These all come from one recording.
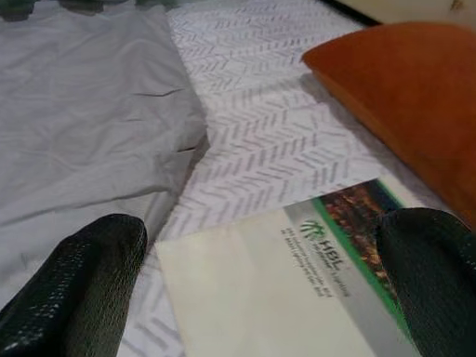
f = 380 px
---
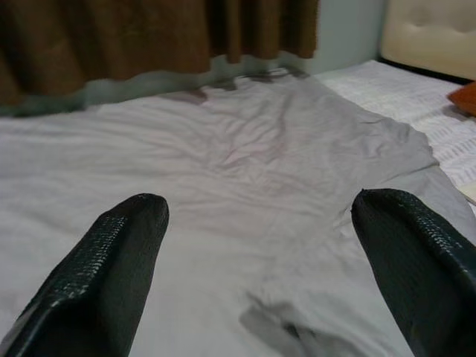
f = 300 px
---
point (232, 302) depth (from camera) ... 14.6 in
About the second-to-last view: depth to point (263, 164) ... 18.2 in
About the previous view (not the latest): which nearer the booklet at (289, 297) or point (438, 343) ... point (438, 343)
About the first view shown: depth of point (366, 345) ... 11.5 in
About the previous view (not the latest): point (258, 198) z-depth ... 16.5 in
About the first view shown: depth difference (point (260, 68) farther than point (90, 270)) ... 23.2 in
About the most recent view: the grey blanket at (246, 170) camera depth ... 24.5 in
